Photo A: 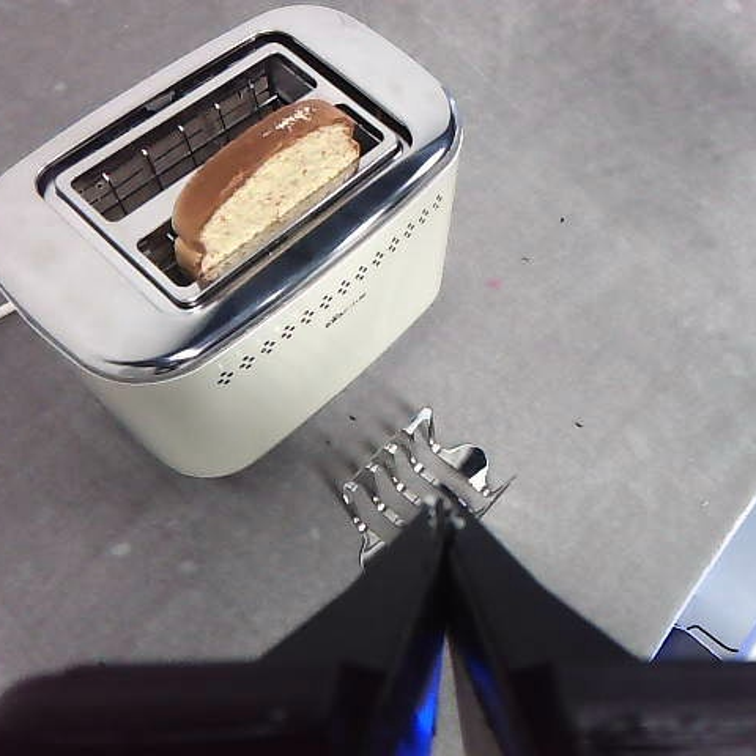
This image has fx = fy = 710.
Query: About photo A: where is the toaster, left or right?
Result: Left
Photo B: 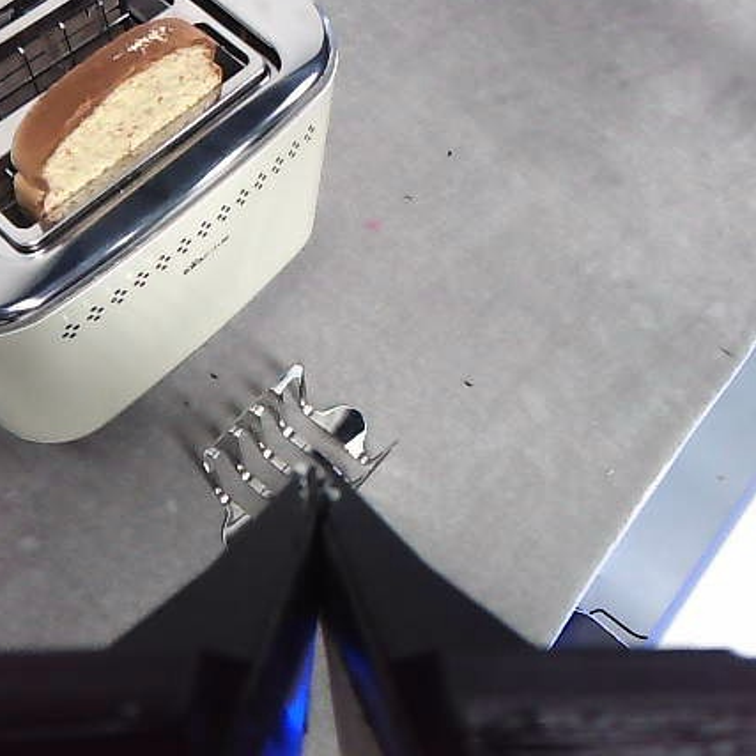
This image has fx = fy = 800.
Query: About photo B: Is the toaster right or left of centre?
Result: Left
